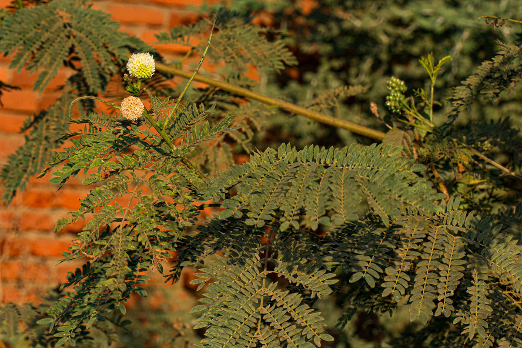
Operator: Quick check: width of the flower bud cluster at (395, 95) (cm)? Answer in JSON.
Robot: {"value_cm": 1.3}
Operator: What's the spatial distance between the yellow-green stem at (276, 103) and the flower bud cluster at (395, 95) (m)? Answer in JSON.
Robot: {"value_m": 0.111}
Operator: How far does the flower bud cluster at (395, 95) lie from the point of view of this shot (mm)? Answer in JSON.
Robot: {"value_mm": 432}
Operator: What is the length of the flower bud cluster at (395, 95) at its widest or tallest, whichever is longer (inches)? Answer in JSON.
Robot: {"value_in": 1.1}
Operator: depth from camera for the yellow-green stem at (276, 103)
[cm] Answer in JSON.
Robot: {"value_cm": 49.8}
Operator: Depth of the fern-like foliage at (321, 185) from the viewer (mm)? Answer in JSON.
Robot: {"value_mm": 338}
